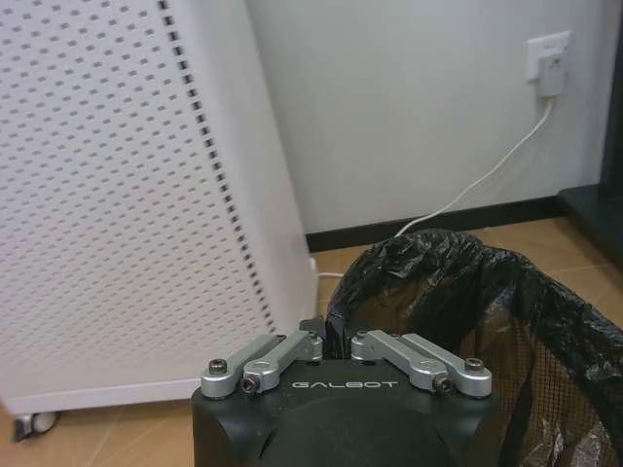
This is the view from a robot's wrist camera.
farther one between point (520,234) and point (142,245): Point (520,234)
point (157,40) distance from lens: 14.9 in
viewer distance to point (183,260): 19.6 in
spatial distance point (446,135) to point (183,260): 27.2 in
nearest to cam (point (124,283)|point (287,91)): Point (124,283)
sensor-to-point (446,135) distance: 35.7 in
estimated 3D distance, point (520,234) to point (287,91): 26.1 in
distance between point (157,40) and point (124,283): 12.4 in
